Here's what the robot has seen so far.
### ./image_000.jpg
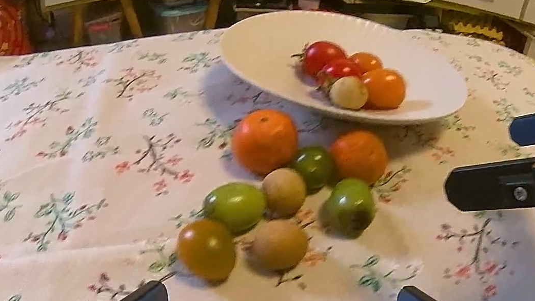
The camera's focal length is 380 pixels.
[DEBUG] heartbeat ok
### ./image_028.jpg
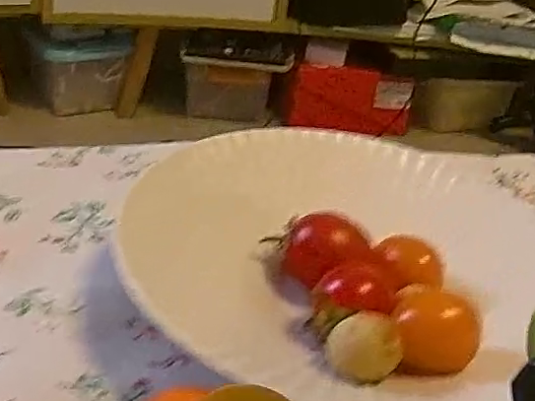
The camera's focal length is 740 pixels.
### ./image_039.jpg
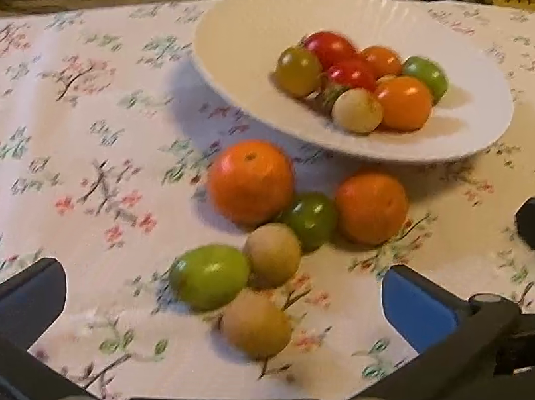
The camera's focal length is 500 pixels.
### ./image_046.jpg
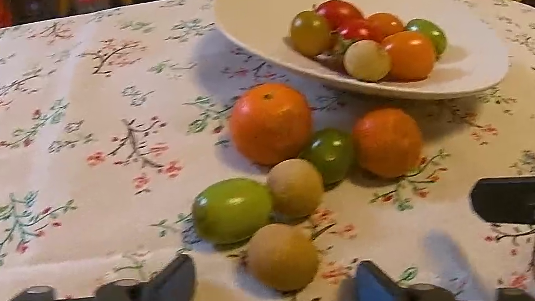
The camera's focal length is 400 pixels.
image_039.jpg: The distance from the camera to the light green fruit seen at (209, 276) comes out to 0.202 m.
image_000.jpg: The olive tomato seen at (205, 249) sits 0.182 m from the camera.
